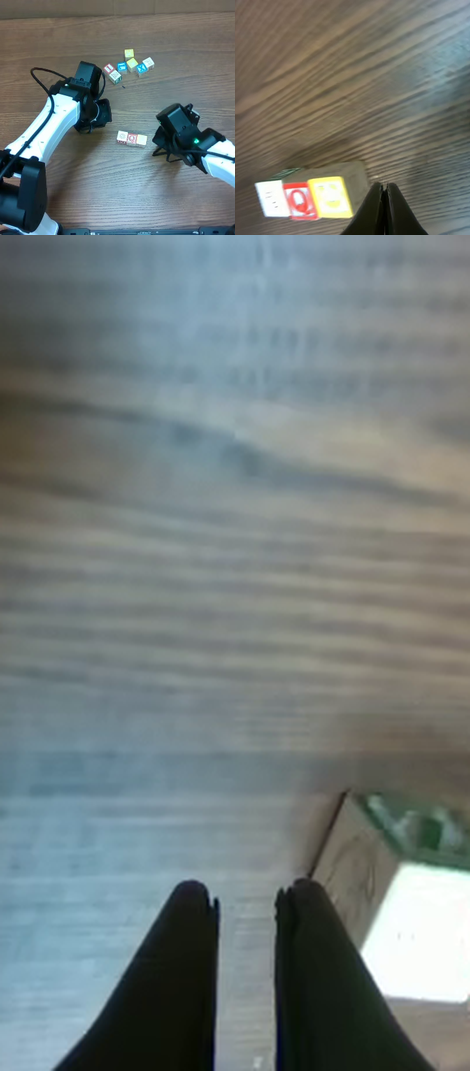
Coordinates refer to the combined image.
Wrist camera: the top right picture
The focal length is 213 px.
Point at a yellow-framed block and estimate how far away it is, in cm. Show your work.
Pixel: (331, 197)
Opposite edges: (324, 178), (335, 217)
Span in pixels = √((335 − 324)² + (217 − 178)²) = 41 px
Actual span ≈ 2.9 cm
Depth = focal length × actual span ÷ span in pixels = 213 × 2.9 ÷ 41 = 15.1 cm
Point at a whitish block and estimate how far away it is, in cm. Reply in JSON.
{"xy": [271, 200], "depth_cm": 17.2}
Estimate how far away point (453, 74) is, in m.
0.130
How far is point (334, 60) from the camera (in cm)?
16.2
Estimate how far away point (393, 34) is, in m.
0.141
